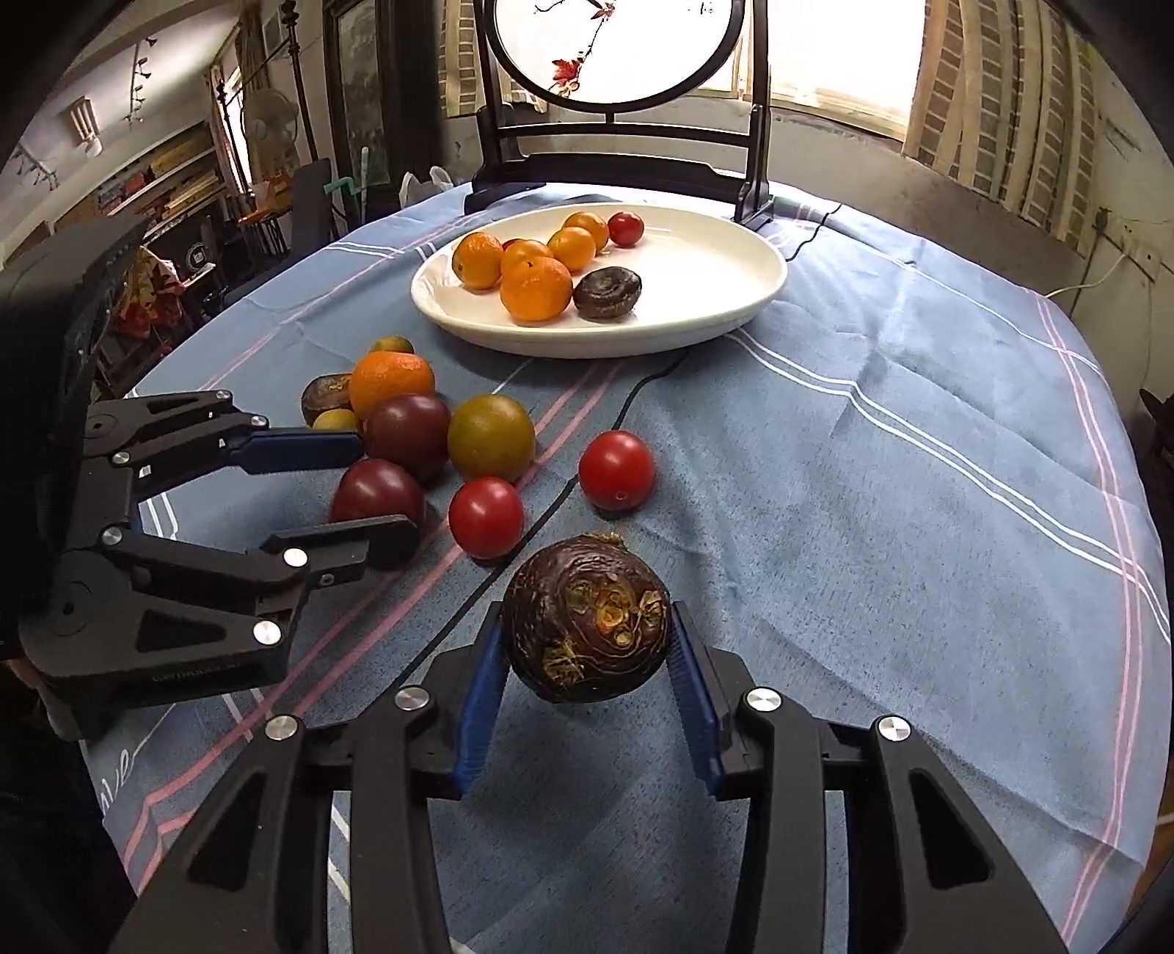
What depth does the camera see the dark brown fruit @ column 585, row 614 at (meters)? 0.102 meters.
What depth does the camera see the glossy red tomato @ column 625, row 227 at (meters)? 0.323 meters.
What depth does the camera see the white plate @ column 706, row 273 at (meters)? 0.295 meters.
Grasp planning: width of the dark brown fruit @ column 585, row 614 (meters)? Close to 0.041 meters.
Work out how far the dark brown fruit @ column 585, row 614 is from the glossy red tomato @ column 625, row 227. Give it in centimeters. Approximately 33.6 centimeters.
